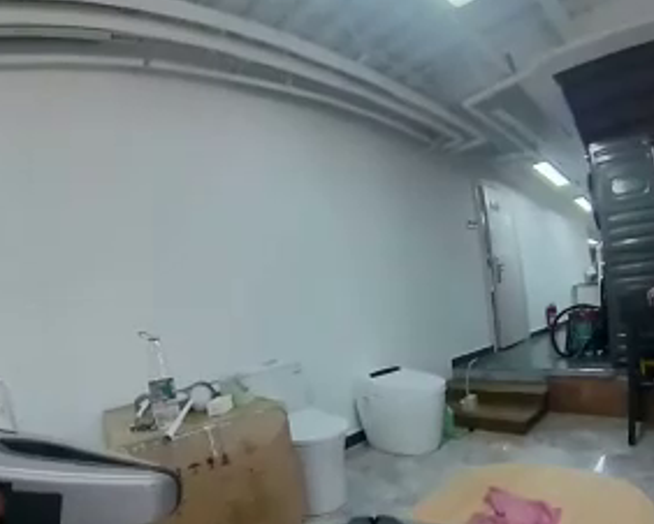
> What distance is the point at (61,311) from the camera at? (in meters) Reply in plain English.
1.40 metres from the camera.
> Which is farther out, the point at (330,386) or the point at (86,348)? Reply in plain English.
That would be the point at (330,386).
> Could you figure out which of the point at (279,325) and the point at (172,284) is farther away? Reply in plain English.
the point at (279,325)
